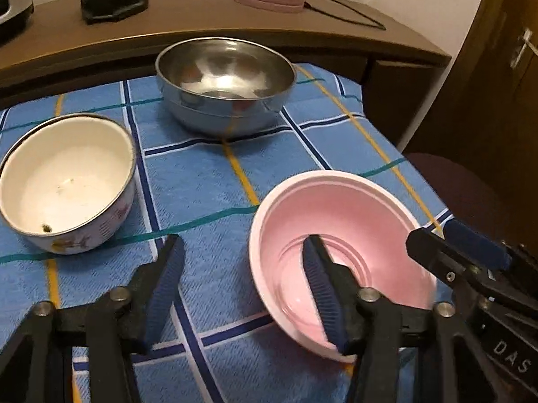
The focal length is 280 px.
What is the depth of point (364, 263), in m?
0.178
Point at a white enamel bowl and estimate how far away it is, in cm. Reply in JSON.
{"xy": [65, 175], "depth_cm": 19.1}
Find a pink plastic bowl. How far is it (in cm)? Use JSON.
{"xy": [346, 233], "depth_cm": 18.6}
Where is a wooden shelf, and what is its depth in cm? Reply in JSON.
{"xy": [194, 10], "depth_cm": 38.4}
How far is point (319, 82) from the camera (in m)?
0.347
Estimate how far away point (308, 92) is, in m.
0.326
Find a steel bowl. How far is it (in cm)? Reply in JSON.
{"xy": [225, 86], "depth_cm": 28.0}
